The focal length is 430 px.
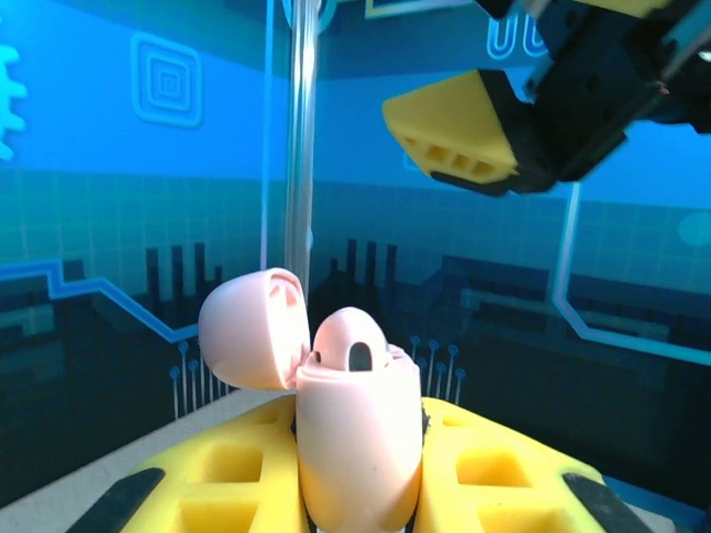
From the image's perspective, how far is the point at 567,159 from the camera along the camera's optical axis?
7.43 inches

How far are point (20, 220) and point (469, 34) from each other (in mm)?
674

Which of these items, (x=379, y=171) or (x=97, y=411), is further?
(x=379, y=171)

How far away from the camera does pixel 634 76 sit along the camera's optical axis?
15.4 cm

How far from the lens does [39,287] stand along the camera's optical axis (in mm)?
521

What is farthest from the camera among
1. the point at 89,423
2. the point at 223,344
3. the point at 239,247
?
the point at 239,247

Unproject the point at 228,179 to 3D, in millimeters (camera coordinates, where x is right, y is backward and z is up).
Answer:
(-219, -743, 149)

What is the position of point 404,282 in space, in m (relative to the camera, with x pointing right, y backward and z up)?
(0.091, -0.796, -0.031)

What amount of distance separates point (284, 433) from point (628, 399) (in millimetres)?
713

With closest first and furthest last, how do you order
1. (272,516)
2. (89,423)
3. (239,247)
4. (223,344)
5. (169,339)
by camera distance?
1. (272,516)
2. (223,344)
3. (89,423)
4. (169,339)
5. (239,247)

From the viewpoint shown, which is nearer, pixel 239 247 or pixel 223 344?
pixel 223 344

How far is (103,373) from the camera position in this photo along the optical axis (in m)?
0.605

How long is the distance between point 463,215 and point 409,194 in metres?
0.106

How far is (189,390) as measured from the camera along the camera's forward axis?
2.410ft

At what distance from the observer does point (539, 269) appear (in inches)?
26.43

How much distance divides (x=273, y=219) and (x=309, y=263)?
12.0 cm

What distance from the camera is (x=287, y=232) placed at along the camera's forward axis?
88.4cm

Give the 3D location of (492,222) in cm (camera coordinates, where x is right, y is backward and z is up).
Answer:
(22.2, -69.9, 7.0)

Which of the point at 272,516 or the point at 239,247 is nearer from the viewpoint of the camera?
the point at 272,516

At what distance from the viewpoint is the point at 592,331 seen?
0.642 m

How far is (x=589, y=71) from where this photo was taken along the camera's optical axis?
17.4cm

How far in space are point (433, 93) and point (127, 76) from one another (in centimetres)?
54.1

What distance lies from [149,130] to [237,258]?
0.261 m
